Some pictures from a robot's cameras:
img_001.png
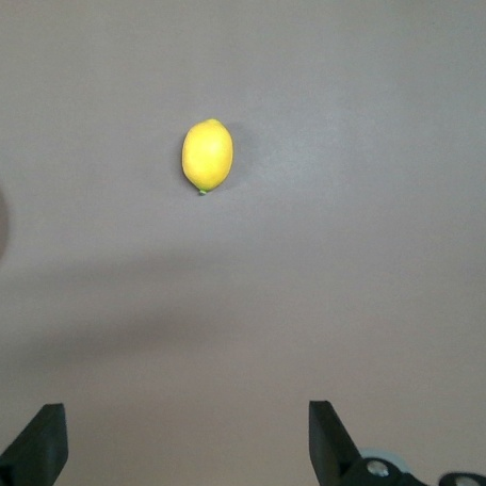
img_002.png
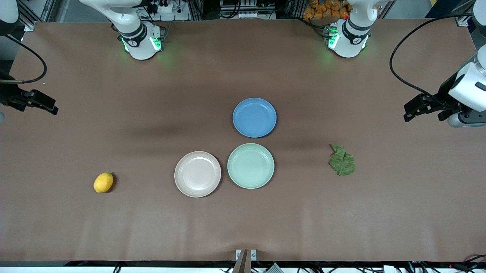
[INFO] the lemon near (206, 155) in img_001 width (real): 2.8 inches
